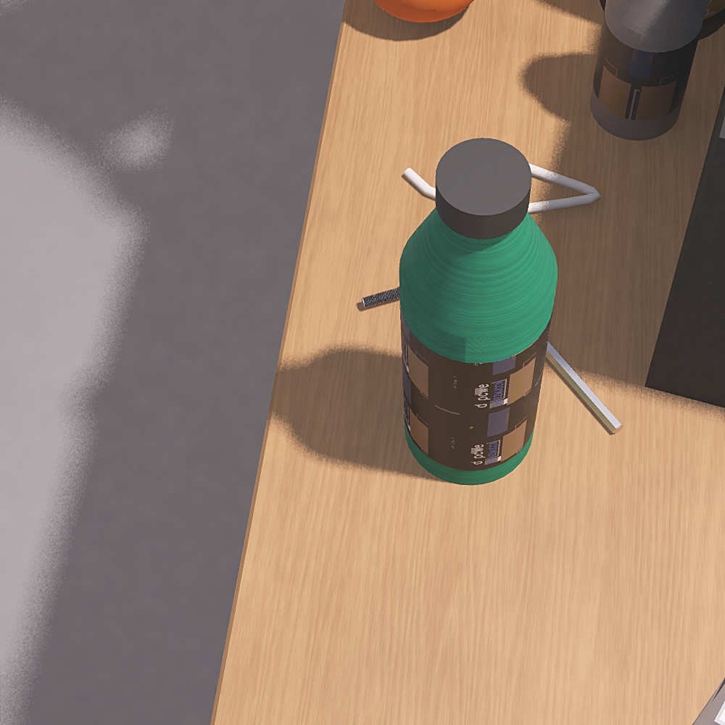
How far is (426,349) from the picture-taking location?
47.1 centimetres

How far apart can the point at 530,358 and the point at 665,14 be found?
18.8 cm

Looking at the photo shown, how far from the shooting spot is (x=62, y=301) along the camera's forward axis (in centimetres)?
152.4

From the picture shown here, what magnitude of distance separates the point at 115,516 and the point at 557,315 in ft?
2.91

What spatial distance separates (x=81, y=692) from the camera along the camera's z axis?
1.30 metres

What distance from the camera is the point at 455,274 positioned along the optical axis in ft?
1.43

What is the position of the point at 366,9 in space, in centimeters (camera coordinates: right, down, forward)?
(0.2, -18.2, 68.9)

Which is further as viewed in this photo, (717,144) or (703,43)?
(703,43)

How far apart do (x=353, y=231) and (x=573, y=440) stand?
0.14 m

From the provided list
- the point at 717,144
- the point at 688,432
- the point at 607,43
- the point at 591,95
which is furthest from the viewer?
the point at 591,95

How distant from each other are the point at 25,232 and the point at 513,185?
124.5 cm

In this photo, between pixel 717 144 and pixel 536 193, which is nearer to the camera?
pixel 717 144

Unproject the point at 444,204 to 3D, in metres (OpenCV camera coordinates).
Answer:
(0.026, -0.049, 0.415)

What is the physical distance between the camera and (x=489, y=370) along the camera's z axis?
0.47 m

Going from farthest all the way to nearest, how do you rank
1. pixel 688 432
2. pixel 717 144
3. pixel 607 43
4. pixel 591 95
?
pixel 591 95
pixel 607 43
pixel 688 432
pixel 717 144

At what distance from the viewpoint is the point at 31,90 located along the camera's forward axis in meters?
1.68

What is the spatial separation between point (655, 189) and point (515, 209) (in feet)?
0.77

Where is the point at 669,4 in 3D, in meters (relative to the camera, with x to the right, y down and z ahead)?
(0.131, -0.152, 0.569)

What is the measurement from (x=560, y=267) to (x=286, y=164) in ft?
3.39

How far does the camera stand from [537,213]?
0.62m

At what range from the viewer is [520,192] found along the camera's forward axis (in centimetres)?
41.3

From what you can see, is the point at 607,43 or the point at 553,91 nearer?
the point at 607,43

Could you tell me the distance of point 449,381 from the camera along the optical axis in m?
0.48
